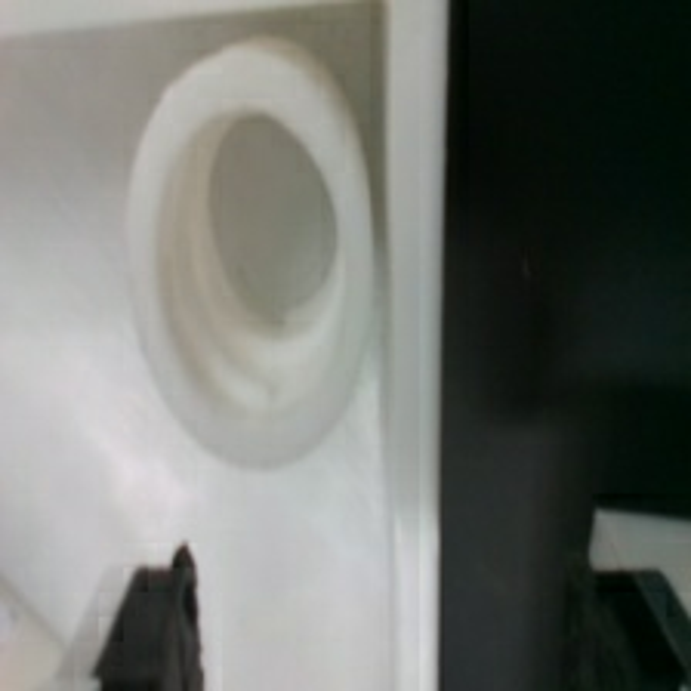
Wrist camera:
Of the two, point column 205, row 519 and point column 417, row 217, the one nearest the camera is point column 417, row 217.
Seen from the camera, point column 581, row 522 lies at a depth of 0.108 m.
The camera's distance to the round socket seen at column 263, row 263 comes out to 0.094 m.
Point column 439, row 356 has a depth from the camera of 0.100 m.
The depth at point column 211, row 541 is 0.111 m.
